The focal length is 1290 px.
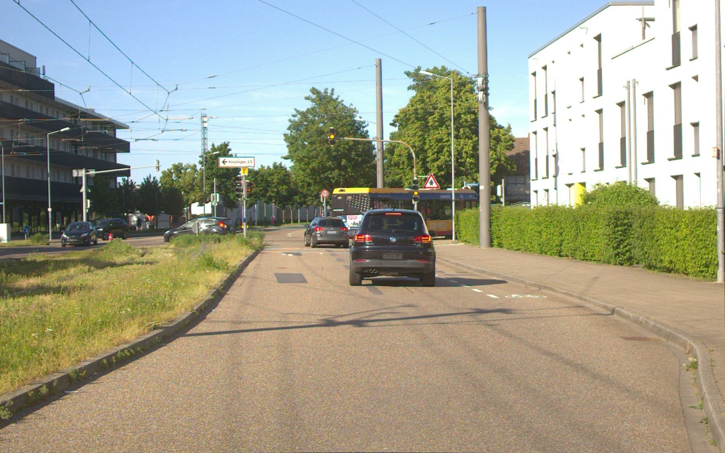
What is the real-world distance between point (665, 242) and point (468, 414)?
2115 cm

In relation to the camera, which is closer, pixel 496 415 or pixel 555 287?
pixel 496 415

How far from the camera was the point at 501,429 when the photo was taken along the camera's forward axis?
9282mm

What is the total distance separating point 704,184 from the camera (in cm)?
3859

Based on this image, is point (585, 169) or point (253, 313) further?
point (585, 169)

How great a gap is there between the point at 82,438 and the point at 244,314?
10499mm

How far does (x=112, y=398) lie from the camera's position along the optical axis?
10.4 meters

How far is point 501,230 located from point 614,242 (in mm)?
19200

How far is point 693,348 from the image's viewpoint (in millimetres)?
14954

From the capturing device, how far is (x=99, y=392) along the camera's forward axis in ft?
35.5

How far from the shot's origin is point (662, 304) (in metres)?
20.7

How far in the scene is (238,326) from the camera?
56.0 ft

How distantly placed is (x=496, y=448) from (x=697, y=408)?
8.87 ft

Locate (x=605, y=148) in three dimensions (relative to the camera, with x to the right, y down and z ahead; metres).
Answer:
(9.63, -2.87, 50.83)

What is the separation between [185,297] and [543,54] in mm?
45759

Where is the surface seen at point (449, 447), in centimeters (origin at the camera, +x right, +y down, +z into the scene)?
(58, 147, 847)

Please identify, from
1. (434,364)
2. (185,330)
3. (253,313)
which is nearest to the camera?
(434,364)

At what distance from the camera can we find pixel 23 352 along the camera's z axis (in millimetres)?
11764

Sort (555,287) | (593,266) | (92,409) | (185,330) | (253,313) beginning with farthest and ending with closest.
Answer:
(593,266) → (555,287) → (253,313) → (185,330) → (92,409)

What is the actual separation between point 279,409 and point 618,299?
43.4 feet

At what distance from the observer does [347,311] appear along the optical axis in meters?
20.0

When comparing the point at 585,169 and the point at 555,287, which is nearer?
the point at 555,287

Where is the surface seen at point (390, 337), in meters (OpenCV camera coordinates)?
(0.38, 1.43, 16.16)
